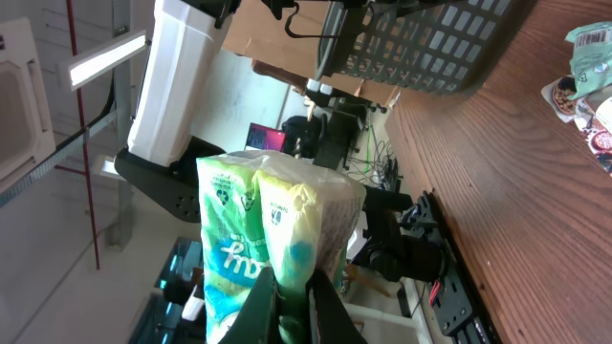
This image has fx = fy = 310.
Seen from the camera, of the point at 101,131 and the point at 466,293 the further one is the point at 101,131.
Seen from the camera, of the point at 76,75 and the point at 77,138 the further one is the point at 77,138.
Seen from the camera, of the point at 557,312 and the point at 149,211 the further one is the point at 149,211.
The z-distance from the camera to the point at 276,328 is 0.08 m.
